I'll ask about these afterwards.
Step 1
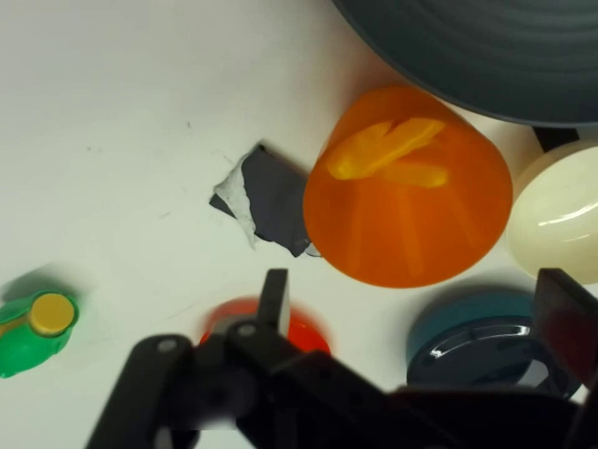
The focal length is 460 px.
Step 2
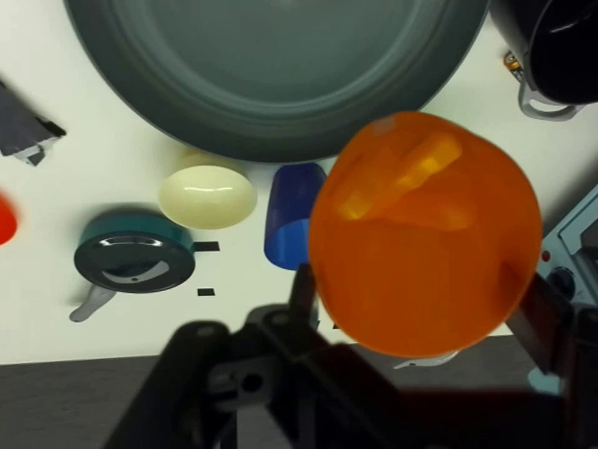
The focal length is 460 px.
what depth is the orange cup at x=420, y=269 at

Looks like 16.1 centimeters.

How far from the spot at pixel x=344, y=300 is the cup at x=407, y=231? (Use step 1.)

About 13.4 centimeters apart.

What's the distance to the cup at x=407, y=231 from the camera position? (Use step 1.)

Maybe 18.2 centimeters.

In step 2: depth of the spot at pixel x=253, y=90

Looks like 35.0 centimeters.

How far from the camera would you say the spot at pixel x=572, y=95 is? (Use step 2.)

The spot at pixel x=572, y=95 sits about 28.9 centimeters away.

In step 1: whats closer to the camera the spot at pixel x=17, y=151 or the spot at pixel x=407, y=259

Pretty sure it's the spot at pixel x=407, y=259.

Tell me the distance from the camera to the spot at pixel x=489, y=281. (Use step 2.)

Depth: 15.2 centimeters.

